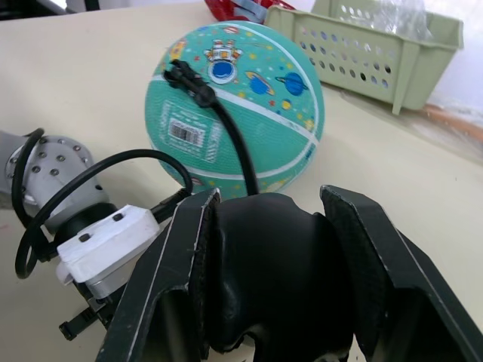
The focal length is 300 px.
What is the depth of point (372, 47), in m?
0.45
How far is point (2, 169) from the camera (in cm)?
20.4
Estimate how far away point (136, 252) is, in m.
0.16
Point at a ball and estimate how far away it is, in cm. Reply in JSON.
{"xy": [260, 75], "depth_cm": 22.2}
